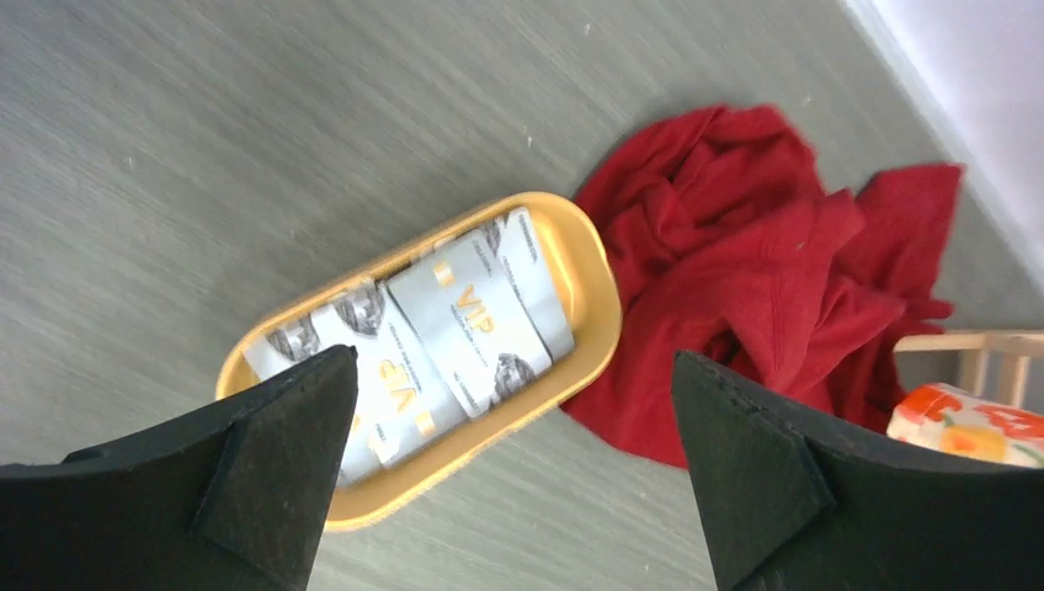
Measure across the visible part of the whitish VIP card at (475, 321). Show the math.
Actual size ≈ 5.3 cm
Endpoints: (428, 351), (516, 296)
Apparent size = √((516 - 428)² + (351 - 296)²) = 104 px
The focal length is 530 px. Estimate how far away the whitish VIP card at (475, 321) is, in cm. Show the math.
Depth = focal length × actual size / apparent size = 530 × 5.3 / 104 = 27.0 cm
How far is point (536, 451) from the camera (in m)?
0.314
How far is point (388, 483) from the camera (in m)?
0.252
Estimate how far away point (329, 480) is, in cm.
12.9
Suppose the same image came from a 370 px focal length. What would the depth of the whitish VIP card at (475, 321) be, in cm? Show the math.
Depth = focal length × actual size / apparent size = 370 × 5.3 / 104 = 18.9 cm
